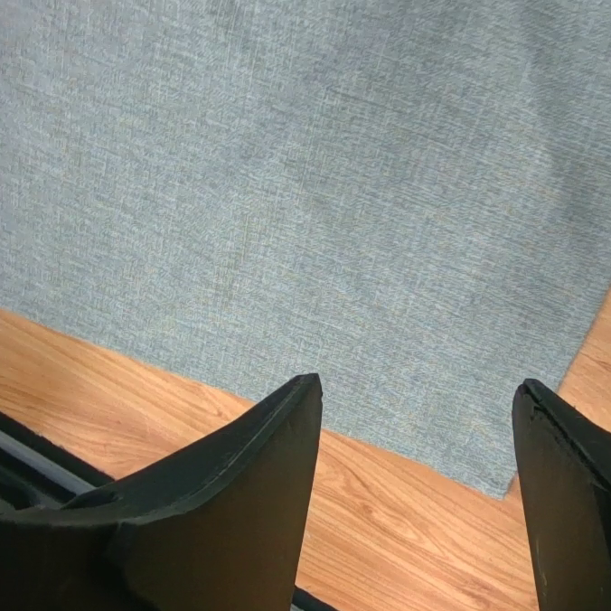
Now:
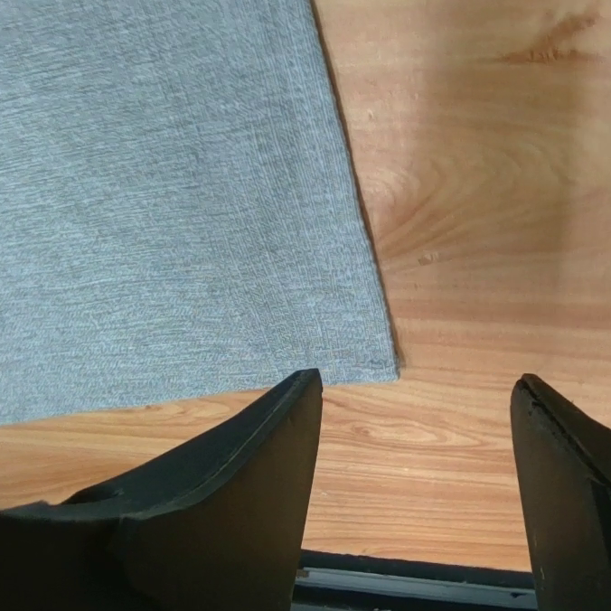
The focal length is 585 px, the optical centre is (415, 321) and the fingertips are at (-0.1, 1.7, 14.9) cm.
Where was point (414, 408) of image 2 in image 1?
[412, 511]
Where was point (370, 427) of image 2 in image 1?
[375, 509]
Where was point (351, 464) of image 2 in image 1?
[356, 533]
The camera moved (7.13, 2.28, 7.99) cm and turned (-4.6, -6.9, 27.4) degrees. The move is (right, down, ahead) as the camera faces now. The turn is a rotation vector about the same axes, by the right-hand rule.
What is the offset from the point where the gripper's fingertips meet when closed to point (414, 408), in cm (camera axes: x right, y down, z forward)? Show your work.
In image 1: (412, 511)
Lens distortion: small
Corrected for the turn = (412, 511) rotated by (4.6, 6.9, -27.4) degrees = (556, 428)
Parallax in x = 556 - 414 = 142 px
Pixels from centre = 556 - 415 = 141 px
Depth = (focal length × move right - pixels from centre × move ahead) / parallax = (585 × 7.13 - 141 × 7.99) / 142 = (4171.05 - 1126.59) / 142 = 3044.46 / 142 = 21.4 cm
Right of the camera = (x - centre x) × depth / focal length = (414 - 415) × 21.4 / 585 = 0.0 cm
Down from the camera = (y - centre y) × depth / focal length = (408 - 321) × 21.4 / 585 = 3.2 cm
From the fingertips = (right, down, depth) - fingertips = (0.0, 3.2, 21.4) - (-0.1, 1.7, 14.9) = (0.1, 1.5, 6.5) cm
Between the fingers? no
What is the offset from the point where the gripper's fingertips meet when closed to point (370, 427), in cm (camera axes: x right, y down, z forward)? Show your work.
In image 1: (375, 509)
Lens distortion: small
Corrected for the turn = (375, 509) rotated by (4.6, 6.9, -27.4) degrees = (522, 442)
Parallax in x = 522 - 370 = 152 px
Pixels from centre = 522 - 415 = 107 px
Depth = (focal length × move right - pixels from centre × move ahead) / parallax = (585 × 7.13 - 107 × 7.99) / 152 = (4171.05 - 854.93) / 152 = 3316.12 / 152 = 21.8 cm
Right of the camera = (x - centre x) × depth / focal length = (370 - 415) × 21.8 / 585 = -1.7 cm
Down from the camera = (y - centre y) × depth / focal length = (427 - 321) × 21.8 / 585 = 4.0 cm
From the fingertips = (right, down, depth) - fingertips = (-1.7, 4.0, 21.8) - (-0.1, 1.7, 14.9) = (-1.6, 2.3, 6.9) cm
Between the fingers? no
